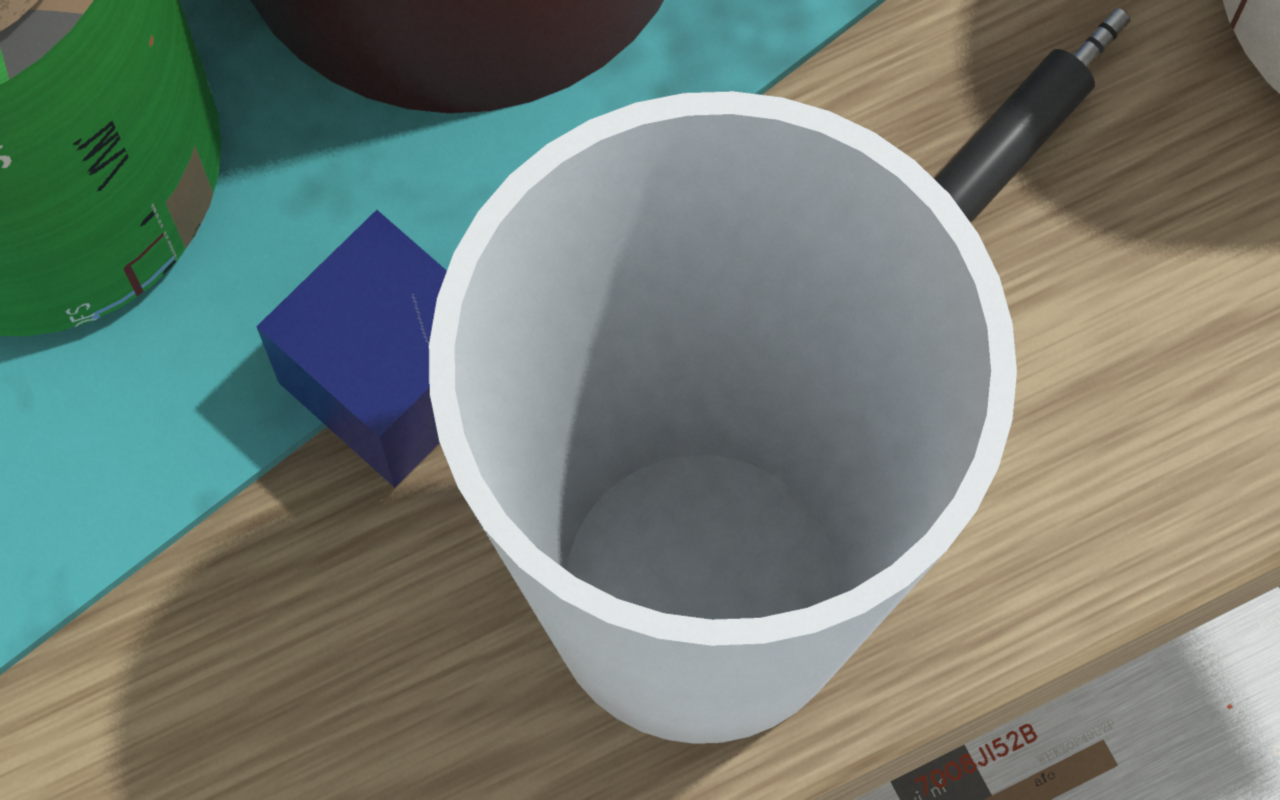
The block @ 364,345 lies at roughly 39 centimetres from the camera.
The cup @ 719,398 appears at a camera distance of 39 centimetres.
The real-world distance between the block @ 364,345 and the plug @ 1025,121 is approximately 12 centimetres.
